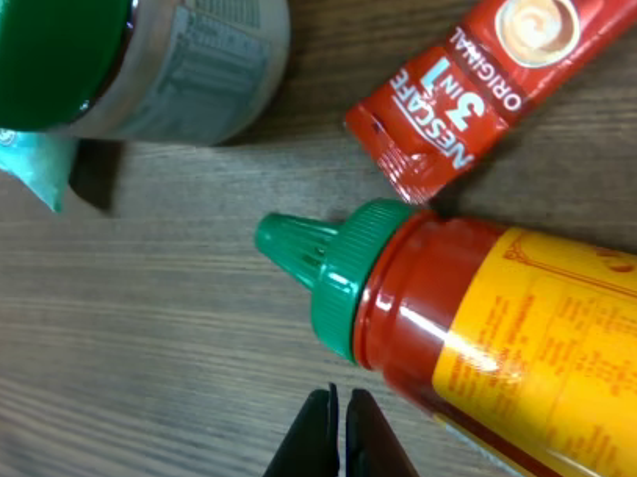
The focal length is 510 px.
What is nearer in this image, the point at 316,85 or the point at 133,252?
the point at 316,85

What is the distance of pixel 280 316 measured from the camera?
167 millimetres

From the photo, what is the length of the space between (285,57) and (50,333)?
0.165 meters

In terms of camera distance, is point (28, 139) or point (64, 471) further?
point (64, 471)

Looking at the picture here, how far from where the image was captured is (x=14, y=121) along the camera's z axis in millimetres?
105

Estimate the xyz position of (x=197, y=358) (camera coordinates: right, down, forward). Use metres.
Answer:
(-0.043, 0.043, 0.187)

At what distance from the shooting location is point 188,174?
17.9 cm

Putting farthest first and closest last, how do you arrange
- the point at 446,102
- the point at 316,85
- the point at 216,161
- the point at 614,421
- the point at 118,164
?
the point at 118,164 > the point at 216,161 > the point at 316,85 > the point at 446,102 > the point at 614,421

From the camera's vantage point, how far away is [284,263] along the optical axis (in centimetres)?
13.7

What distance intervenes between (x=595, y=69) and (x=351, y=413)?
97 millimetres

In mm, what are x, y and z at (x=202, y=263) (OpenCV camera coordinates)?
(-40, 9, 181)

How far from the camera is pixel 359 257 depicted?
0.113 m

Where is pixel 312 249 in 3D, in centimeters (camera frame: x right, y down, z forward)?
(-0.1, 0.3, 12.7)

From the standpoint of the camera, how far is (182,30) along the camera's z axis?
0.362 feet

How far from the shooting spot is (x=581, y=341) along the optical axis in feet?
0.283

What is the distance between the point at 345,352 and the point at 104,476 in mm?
159

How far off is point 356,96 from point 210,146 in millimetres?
49

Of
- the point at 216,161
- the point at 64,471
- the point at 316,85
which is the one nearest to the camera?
the point at 316,85

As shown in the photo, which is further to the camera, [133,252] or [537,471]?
[133,252]

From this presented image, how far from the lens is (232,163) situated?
17.0cm

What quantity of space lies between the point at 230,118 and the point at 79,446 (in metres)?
0.170

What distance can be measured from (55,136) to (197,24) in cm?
9.3

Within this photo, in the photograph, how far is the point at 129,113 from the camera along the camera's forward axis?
0.117m
